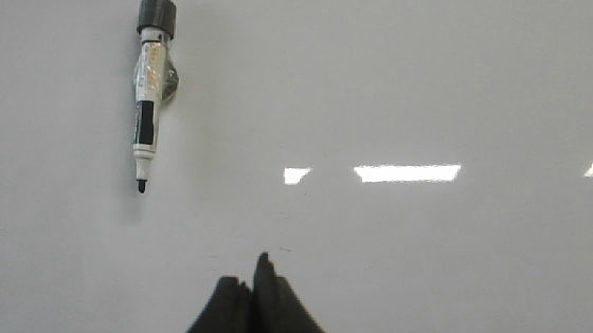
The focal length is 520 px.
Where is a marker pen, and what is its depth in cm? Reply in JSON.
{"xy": [150, 81], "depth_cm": 33.2}
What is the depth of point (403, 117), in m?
0.357
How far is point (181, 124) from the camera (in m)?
0.355
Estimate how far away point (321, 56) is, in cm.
35.8
